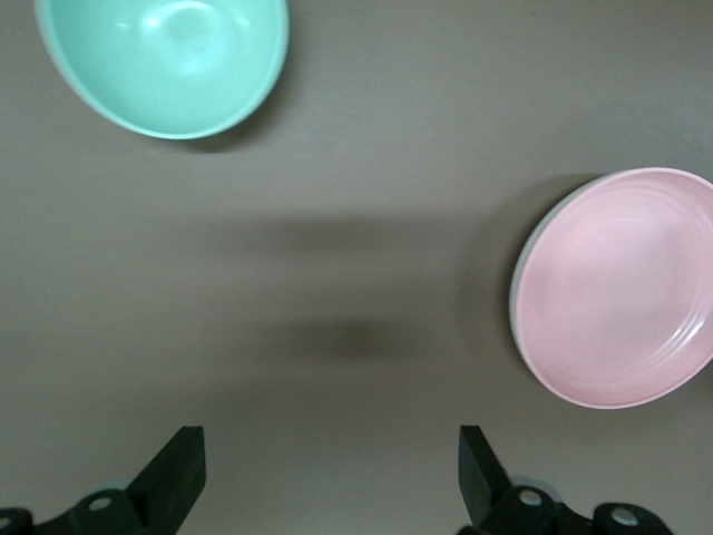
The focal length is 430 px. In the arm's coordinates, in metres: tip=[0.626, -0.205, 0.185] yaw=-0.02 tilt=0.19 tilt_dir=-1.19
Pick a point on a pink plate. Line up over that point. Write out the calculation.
Pink plate: pixel (613, 292)
Spot straight below the gripper: (329, 288)
Error right in the image ≈ 0.239 m
Error up in the image ≈ -0.012 m
Image right, in the arm's axes = (cos(yaw), sin(yaw)) = (cos(-0.02), sin(-0.02)) = (1.000, -0.020)
Image up, in the arm's axes = (-sin(yaw), cos(yaw)) = (0.020, 1.000)
Move = error right * image right + error up * image up = 0.239 * (1.000, -0.020) + (-0.012) * (0.020, 1.000) = (0.239, -0.017) m
Goal = tip + move = (0.626, -0.205) + (0.239, -0.017) = (0.865, -0.222) m
Distance to move = sqrt(0.239^2 + (-0.017)^2) = 0.240 m
Lined up already (within 0.02 m)? 0.240 >= 0.02, so no
